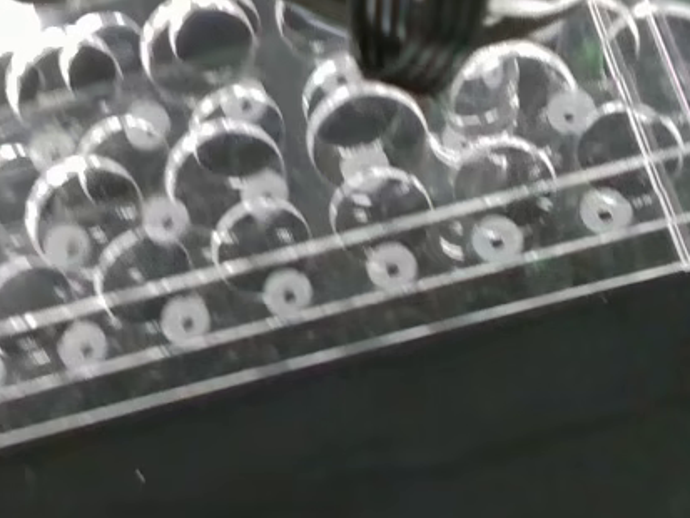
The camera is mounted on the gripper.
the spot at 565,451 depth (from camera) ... 8.6 in
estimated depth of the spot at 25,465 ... 8.9 in
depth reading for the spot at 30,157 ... 9.2 in
